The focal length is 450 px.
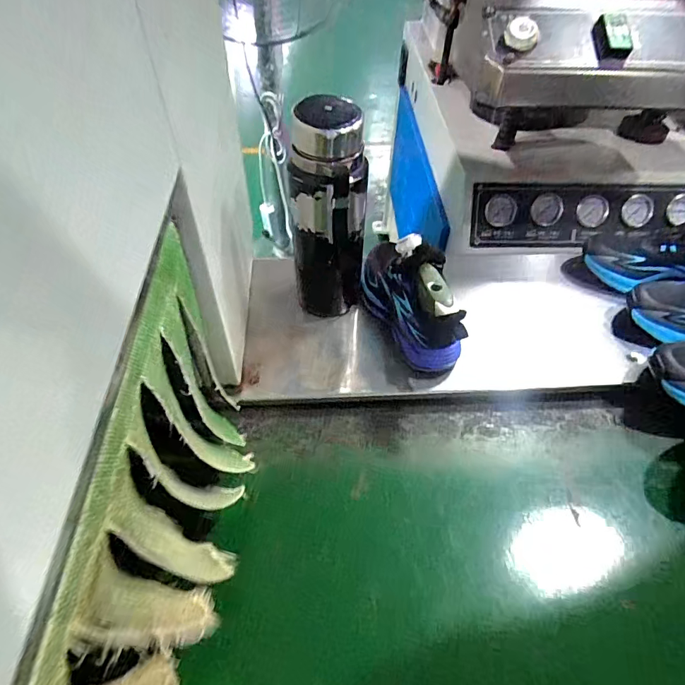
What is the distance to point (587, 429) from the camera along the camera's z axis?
50.8 centimetres

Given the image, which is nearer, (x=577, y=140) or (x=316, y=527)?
(x=316, y=527)

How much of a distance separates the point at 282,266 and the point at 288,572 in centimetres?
38.2

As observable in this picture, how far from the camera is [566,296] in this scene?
67.3 cm

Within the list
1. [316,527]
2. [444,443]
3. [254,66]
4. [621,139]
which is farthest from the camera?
[254,66]

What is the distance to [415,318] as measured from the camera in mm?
499

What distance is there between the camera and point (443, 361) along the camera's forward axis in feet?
1.66

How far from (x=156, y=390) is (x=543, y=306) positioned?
23.42 inches

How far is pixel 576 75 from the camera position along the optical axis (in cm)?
50.6

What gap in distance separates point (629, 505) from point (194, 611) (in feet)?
1.38

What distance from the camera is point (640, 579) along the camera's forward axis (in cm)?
42.8

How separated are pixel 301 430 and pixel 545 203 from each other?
0.58m

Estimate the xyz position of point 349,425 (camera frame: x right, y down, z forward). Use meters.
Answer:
(0.007, 0.093, 0.499)

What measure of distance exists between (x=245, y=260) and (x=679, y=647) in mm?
588

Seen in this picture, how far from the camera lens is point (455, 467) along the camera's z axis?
0.47 meters

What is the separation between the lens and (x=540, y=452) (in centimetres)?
48.9

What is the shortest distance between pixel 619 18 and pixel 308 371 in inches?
21.44

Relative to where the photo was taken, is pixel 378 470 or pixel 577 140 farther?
pixel 577 140

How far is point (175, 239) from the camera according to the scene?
1.083 feet

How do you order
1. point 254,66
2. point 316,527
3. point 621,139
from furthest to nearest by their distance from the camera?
point 254,66, point 621,139, point 316,527

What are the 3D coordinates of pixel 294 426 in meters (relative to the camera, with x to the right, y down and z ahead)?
(-0.053, 0.093, 0.495)

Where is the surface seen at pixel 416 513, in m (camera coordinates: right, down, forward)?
(0.073, 0.169, 0.441)

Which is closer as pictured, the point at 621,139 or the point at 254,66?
the point at 621,139
